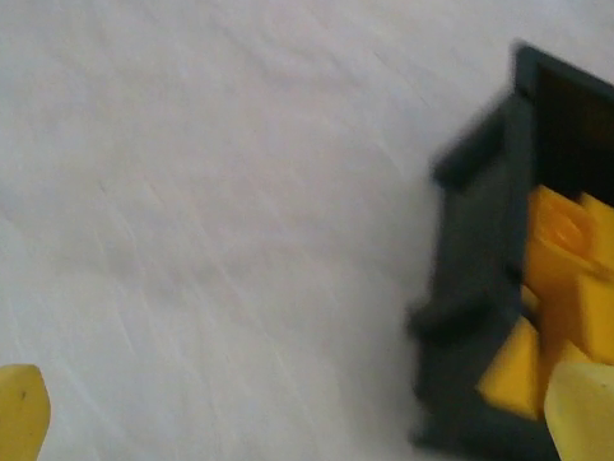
The camera's distance to the black bin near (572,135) comes out to 26 cm.
Measured sideways from the fingers, the position of the black bin is 15 cm right.
